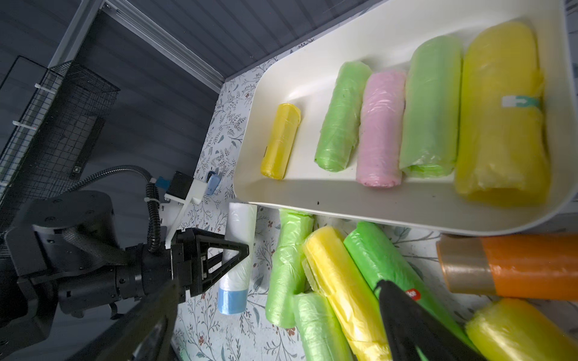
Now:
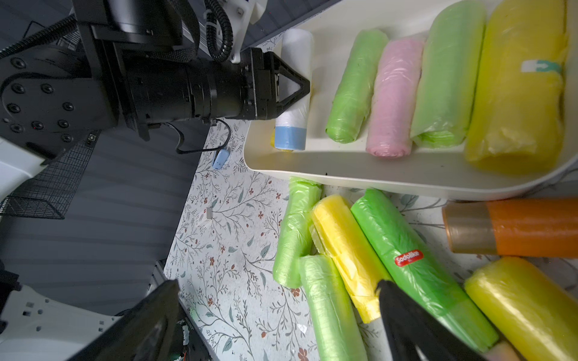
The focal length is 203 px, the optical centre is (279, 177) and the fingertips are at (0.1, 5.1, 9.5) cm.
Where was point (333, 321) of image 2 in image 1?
out of view
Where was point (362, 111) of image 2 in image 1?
[350, 140]
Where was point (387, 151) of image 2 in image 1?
[377, 182]
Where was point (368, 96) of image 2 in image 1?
[355, 126]
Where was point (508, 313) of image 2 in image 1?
out of view
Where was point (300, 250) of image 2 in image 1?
[293, 286]
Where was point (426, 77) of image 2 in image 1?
[410, 108]
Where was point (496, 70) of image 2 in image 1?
[478, 104]
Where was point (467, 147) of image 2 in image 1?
[456, 179]
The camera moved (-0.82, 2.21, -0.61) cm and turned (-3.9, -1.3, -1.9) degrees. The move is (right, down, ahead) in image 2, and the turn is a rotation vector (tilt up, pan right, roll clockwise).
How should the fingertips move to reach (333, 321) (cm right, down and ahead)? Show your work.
In image 1: out of view, so can't triangulate
Estimated depth ≈ 22.0 cm
Right of the camera ≈ 5.8 cm
Down from the camera ≈ 14.7 cm
From the fingertips = (right, down, depth) − fingertips = (5.8, 14.7, 22.0) − (0.1, 5.1, 9.5) = (5.7, 9.6, 12.5) cm
Between the fingers? no
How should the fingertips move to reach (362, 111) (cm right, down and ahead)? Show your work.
In image 1: (350, 140)
Lens distortion: small, but non-square pixels can throw off triangulation
Estimated depth ≈ 27.5 cm
Right of the camera ≈ 11.2 cm
Down from the camera ≈ -8.4 cm
From the fingertips = (right, down, depth) − fingertips = (11.2, -8.4, 27.5) − (0.1, 5.1, 9.5) = (11.1, -13.5, 18.0) cm
Between the fingers? no
